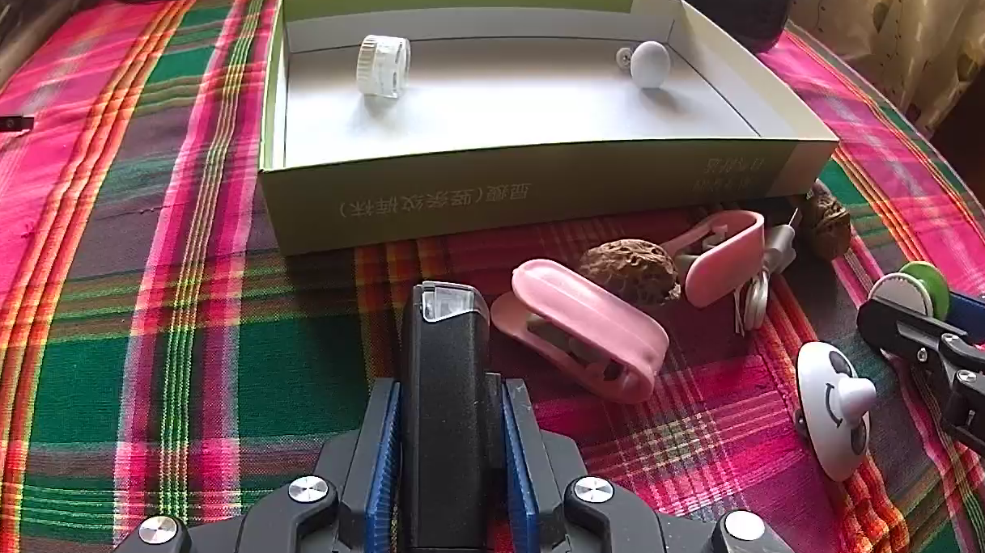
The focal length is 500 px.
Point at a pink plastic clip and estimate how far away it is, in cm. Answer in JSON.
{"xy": [590, 332], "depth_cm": 11.8}
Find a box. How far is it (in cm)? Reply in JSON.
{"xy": [518, 120], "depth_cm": 20.8}
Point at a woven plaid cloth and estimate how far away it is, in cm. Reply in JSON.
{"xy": [95, 344], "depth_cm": 13.0}
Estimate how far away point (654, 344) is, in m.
0.121
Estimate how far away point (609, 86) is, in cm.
23.6
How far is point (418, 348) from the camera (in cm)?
11.2
